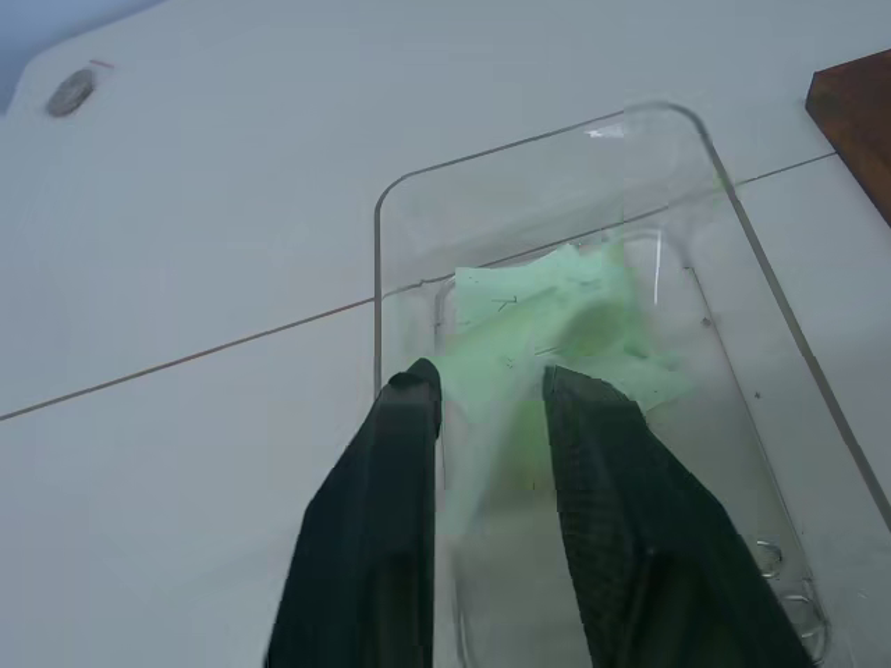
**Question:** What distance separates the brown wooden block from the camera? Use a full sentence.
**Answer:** The brown wooden block lies at roughly 22.5 cm from the camera.

